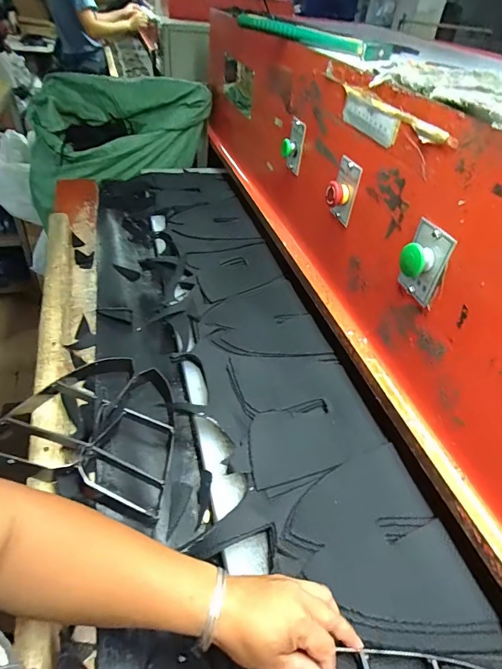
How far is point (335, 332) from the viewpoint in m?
0.67

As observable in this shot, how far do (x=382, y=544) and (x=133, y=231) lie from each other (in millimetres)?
878

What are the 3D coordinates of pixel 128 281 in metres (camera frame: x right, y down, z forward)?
(-0.264, -0.113, 0.864)

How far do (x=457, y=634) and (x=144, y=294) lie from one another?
2.402 ft

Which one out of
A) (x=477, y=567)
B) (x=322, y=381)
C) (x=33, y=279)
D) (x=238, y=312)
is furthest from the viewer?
(x=33, y=279)

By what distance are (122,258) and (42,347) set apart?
0.37 metres

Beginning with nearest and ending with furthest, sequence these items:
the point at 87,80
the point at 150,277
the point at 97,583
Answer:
the point at 97,583 < the point at 150,277 < the point at 87,80

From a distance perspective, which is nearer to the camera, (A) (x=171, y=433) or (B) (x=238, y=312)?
(A) (x=171, y=433)

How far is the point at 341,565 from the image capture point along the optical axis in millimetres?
442

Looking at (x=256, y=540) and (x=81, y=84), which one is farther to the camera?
(x=81, y=84)

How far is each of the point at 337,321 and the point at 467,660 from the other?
438 millimetres

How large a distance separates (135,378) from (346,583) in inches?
15.57

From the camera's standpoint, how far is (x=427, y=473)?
48.4 centimetres

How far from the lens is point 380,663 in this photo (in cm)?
37.8

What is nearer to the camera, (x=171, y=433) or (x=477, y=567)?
(x=477, y=567)

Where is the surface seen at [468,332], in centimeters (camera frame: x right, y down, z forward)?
(23.5, -0.2, 43.5)

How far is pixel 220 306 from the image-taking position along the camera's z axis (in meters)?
0.76

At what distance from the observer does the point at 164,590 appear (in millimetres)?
345

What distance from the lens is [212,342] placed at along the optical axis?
0.68 metres

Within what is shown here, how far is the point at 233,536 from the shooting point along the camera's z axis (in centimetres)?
45.6

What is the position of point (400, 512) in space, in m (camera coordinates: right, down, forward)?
(0.183, 0.218, 0.492)

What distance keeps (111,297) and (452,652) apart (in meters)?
0.75

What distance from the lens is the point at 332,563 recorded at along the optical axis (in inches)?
17.42
